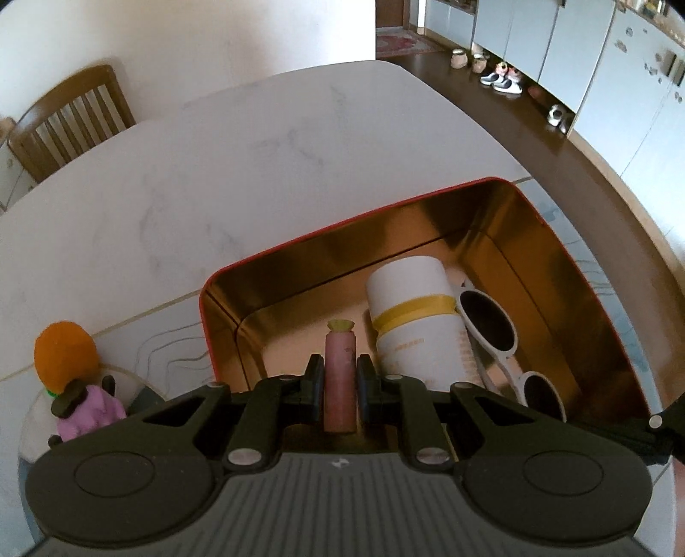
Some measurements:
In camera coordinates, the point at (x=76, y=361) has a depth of 15.2cm.
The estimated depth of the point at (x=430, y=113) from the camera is 29.3cm.
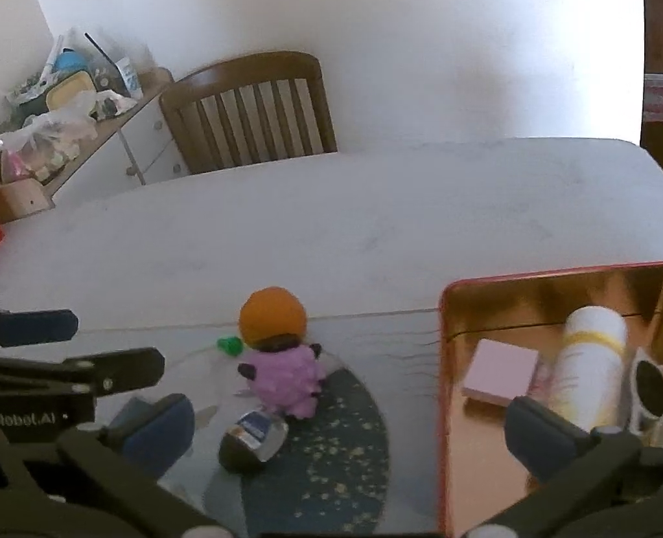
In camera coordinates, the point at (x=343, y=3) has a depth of 104.6cm.
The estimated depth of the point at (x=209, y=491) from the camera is 30.2cm.
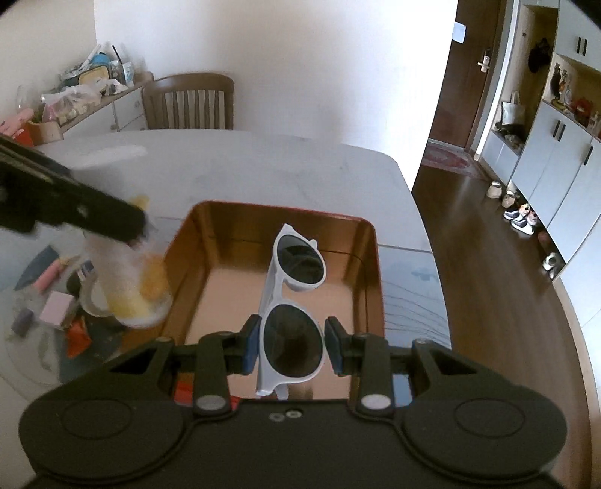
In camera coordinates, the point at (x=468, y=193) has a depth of 186.5cm.
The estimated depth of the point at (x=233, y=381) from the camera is 20.9cm.
